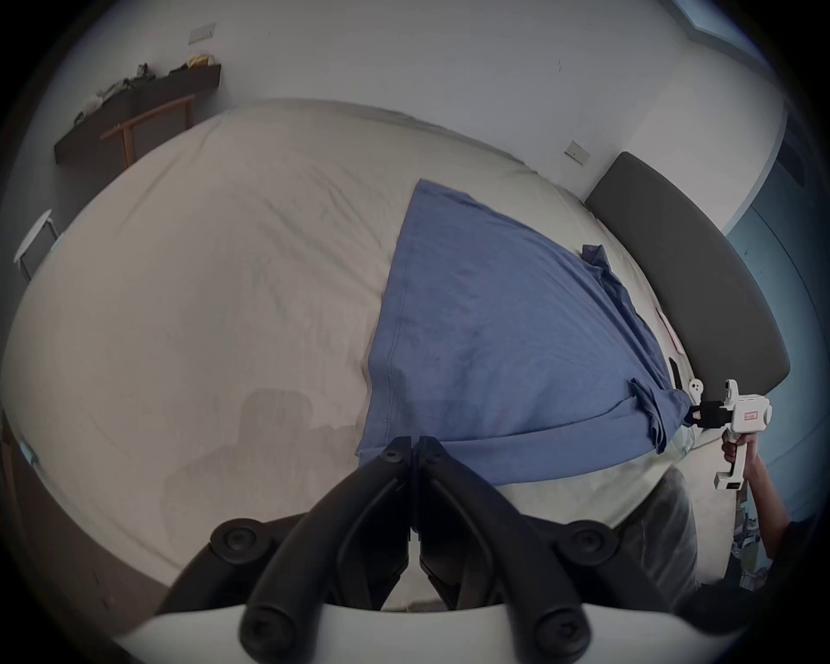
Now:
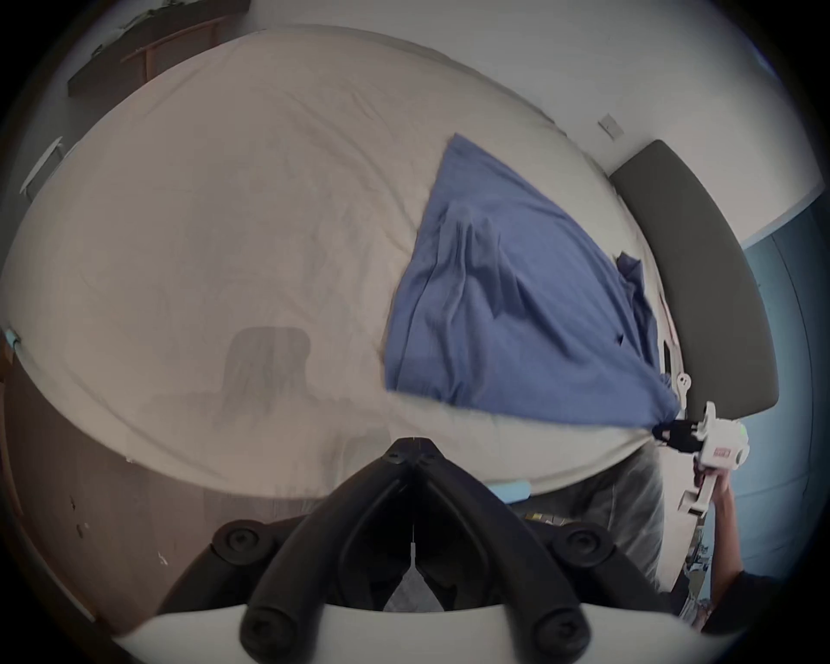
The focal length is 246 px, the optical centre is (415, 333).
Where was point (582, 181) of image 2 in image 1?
[563, 223]
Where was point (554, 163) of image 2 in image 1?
[534, 214]
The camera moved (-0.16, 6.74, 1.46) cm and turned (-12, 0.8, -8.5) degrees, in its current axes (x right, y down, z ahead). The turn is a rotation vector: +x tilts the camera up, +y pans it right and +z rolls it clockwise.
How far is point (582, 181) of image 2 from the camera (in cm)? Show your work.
In image 1: (563, 223)
Lens distortion: too large to triangulate
Depth by eye ≈ 53.6 cm
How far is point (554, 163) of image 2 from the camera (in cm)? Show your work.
In image 1: (534, 214)
Lens distortion: too large to triangulate
Depth by eye ≈ 45.9 cm
